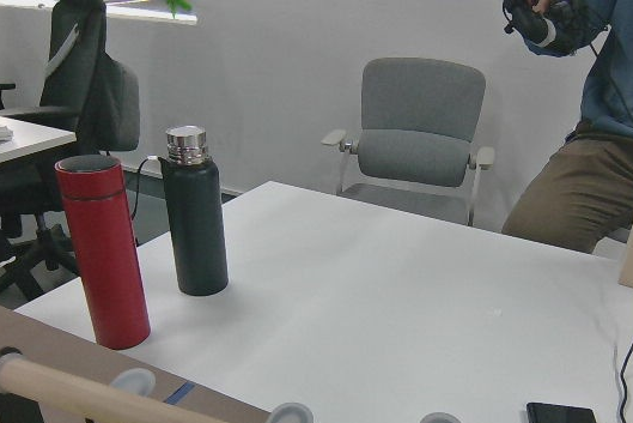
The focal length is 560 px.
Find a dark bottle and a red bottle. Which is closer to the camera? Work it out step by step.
Dark bottle: pixel (190, 173), depth ≈ 70.3 cm
Red bottle: pixel (92, 185), depth ≈ 57.2 cm
Compare the depths: 57.2 < 70.3
Closer to the camera: red bottle
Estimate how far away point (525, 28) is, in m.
0.939
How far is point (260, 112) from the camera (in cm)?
254.2
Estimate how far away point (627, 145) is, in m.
1.158
